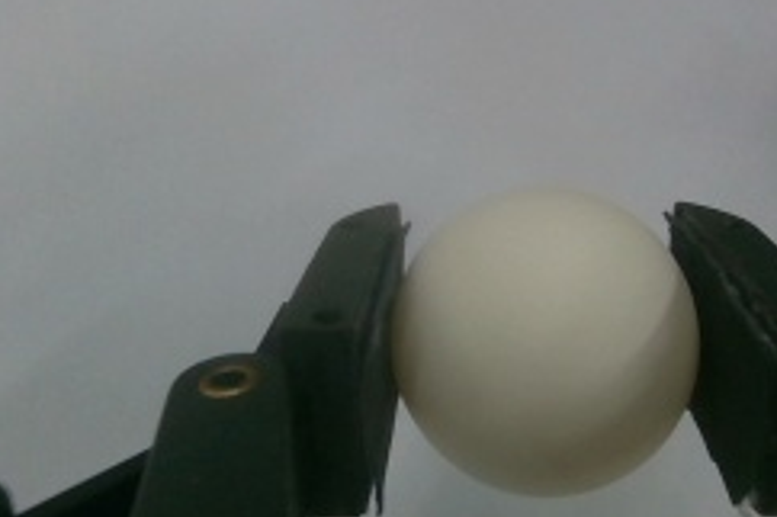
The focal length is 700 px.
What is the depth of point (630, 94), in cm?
25.4
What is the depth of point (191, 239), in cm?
18.1
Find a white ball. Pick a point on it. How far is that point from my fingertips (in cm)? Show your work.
Where the fingertips would meet: pixel (528, 265), depth ≈ 11.4 cm
White ball: pixel (547, 338), depth ≈ 6.8 cm
Forward = object depth - fingertip depth = 6.8 - 11.4 = -4.6 cm
Right of the fingertips ≈ -0.2 cm
Down from the fingertips ≈ 0.4 cm
Straight-line distance = sqrt(forward^2 + right^2 + down^2) = sqrt((-4.6)^2 + (-0.2)^2 + 0.4^2) = 4.6 cm
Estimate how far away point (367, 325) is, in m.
0.07
